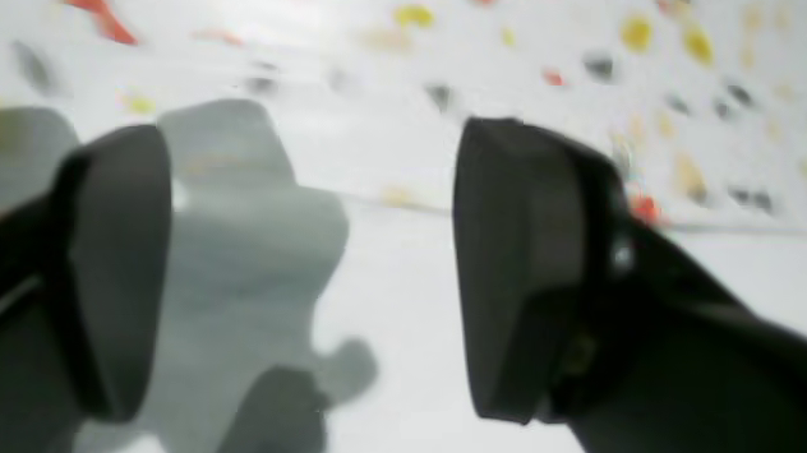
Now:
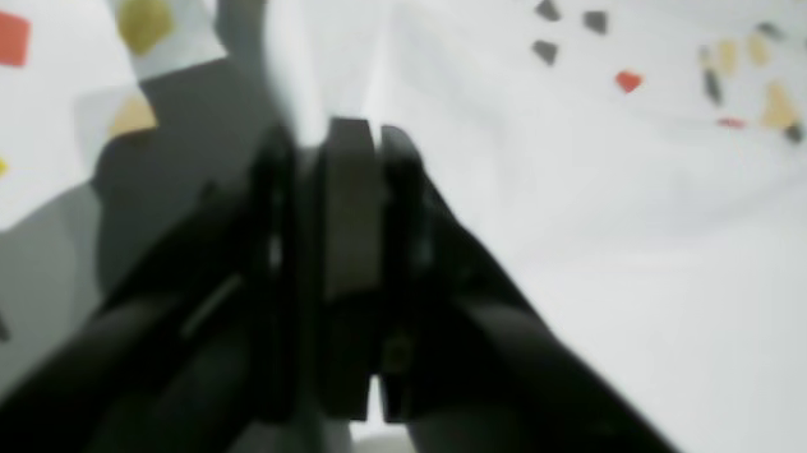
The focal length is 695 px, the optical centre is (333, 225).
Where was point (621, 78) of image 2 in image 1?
hidden
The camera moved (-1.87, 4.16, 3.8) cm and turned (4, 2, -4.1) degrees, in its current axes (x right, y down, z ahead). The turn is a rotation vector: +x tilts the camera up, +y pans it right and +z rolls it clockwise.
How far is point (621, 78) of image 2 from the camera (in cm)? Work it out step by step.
Same point in image 1: hidden, so can't triangulate
Depth ≈ 17.9 cm
